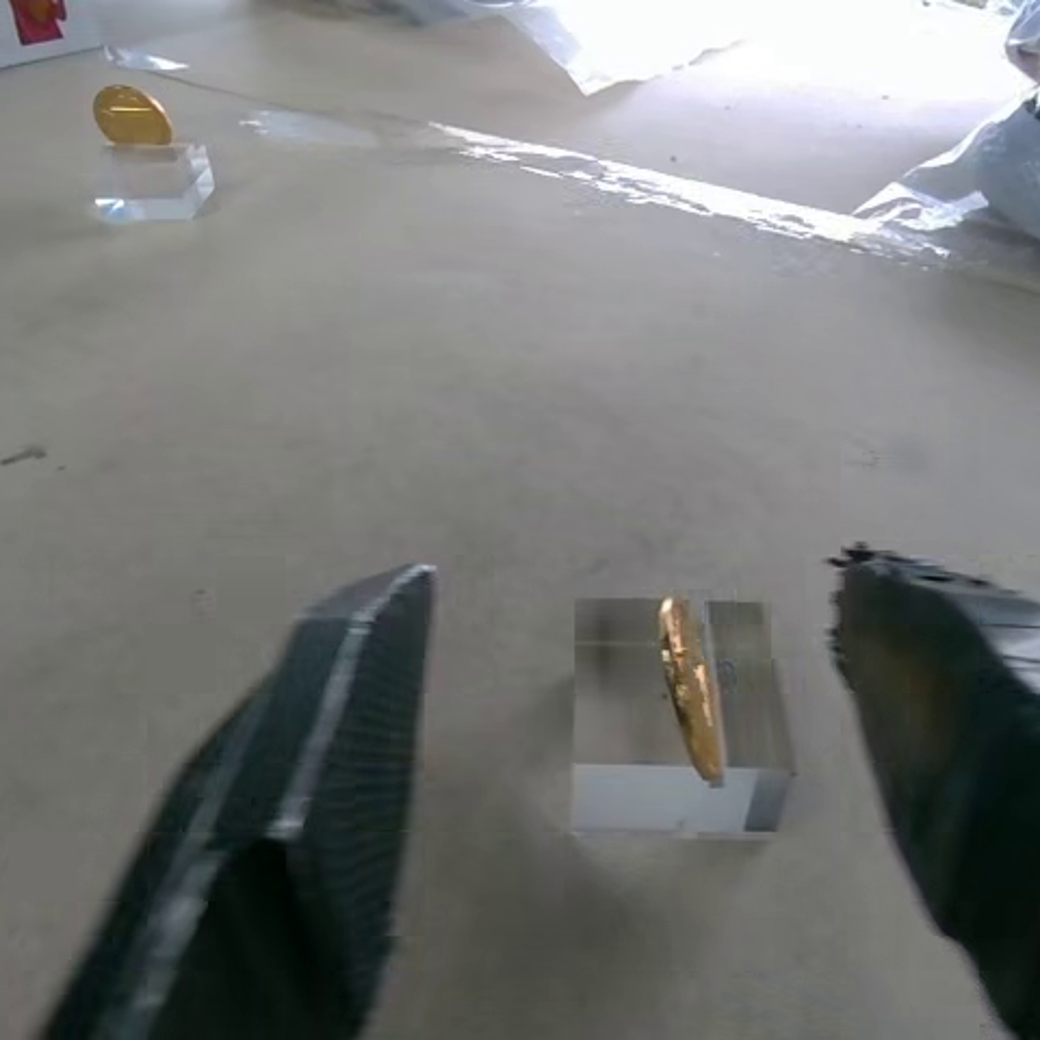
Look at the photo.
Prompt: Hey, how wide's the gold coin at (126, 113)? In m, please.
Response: Maybe 0.023 meters.

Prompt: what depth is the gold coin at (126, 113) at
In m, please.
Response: 0.279 meters.

